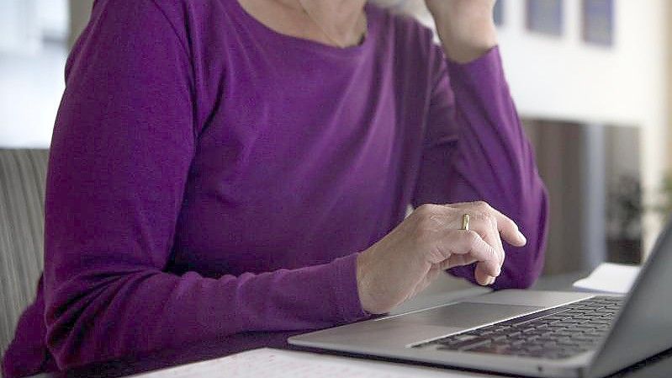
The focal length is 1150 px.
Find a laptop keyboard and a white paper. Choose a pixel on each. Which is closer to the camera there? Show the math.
Laptop keyboard: at (539, 332), depth ≈ 83.6 cm
White paper: at (610, 278), depth ≈ 122.1 cm
Depths: 83.6 < 122.1
Answer: laptop keyboard
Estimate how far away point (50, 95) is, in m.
1.733
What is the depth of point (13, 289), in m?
1.216
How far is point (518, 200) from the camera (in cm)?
127.9
